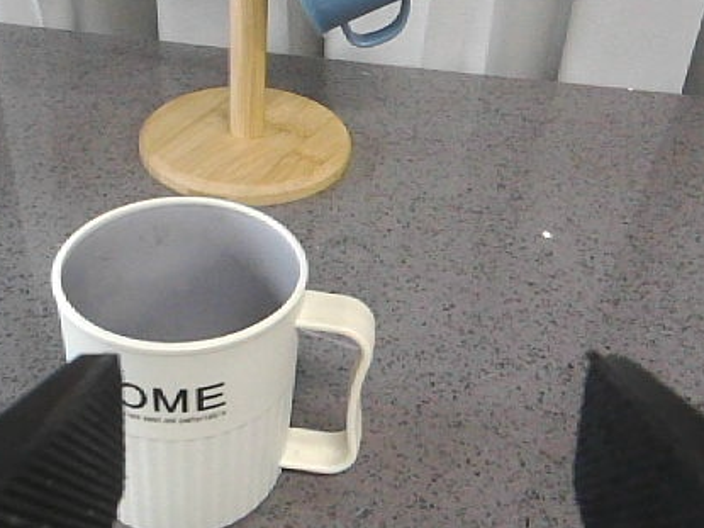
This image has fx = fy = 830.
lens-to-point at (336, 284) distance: 0.433 metres
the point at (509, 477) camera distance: 0.345 metres
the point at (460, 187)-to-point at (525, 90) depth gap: 0.111 metres
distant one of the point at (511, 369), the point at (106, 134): the point at (106, 134)
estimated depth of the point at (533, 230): 0.485 metres
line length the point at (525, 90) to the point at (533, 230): 0.181 metres
